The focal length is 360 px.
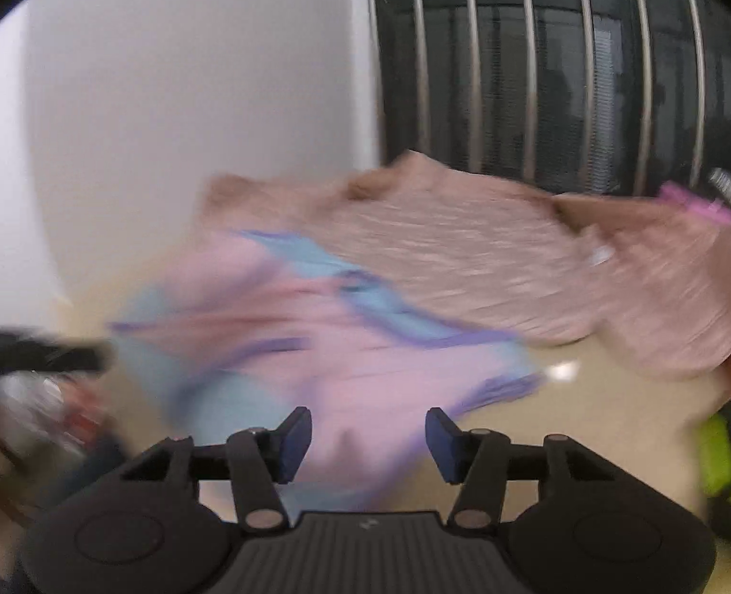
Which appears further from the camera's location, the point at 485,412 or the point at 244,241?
the point at 244,241

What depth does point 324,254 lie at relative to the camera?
1.569ft

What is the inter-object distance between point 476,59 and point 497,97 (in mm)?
104

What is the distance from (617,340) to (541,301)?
0.10 metres

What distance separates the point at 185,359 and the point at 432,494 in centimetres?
24.5

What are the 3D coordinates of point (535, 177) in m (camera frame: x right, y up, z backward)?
(0.393, 0.288, -0.736)

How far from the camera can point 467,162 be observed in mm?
811

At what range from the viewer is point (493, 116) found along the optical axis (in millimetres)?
730

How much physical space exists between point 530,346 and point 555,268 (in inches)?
7.14

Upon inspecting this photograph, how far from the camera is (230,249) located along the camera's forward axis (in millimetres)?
546

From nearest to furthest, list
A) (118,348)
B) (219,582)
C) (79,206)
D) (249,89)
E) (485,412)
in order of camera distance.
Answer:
(219,582) → (485,412) → (118,348) → (79,206) → (249,89)

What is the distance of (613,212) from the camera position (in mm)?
470

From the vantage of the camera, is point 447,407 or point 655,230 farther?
point 655,230

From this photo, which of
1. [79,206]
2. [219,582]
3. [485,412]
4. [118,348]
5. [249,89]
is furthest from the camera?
[249,89]

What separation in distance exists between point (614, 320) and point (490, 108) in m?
0.63

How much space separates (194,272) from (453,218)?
440 millimetres

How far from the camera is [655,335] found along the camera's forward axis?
285 mm

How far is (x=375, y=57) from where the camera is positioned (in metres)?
0.81

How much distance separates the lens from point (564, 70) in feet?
1.90

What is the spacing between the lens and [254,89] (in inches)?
26.76

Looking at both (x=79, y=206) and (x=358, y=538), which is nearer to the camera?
(x=358, y=538)

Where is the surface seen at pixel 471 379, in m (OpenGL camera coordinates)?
(0.083, -0.064, -0.265)

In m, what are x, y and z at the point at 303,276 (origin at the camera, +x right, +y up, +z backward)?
(-0.075, 0.025, -0.431)
